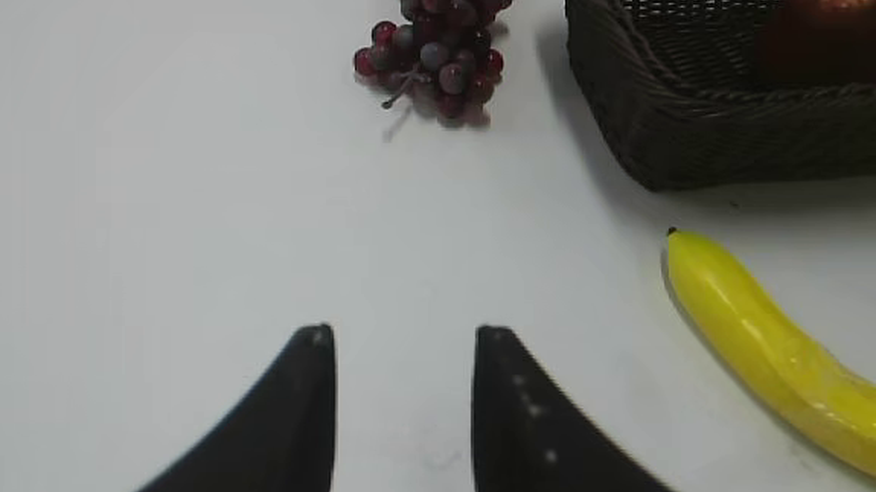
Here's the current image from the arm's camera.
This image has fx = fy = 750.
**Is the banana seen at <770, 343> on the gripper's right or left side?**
The answer is right.

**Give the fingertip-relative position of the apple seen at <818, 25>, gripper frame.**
The apple seen at <818, 25> is 250 mm to the right, 0 mm up and 354 mm forward.

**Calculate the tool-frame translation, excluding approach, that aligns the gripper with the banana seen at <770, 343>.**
To line the gripper up with the banana seen at <770, 343> in its own frame, it should move 174 mm to the right and 122 mm down.

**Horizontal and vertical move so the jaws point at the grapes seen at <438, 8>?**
The move is 24 mm to the right and 11 mm up.

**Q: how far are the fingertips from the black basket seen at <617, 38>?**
About 317 mm straight-line.

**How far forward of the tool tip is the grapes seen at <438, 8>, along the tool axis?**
354 mm along the approach axis.

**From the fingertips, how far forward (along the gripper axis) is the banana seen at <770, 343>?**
203 mm or so.

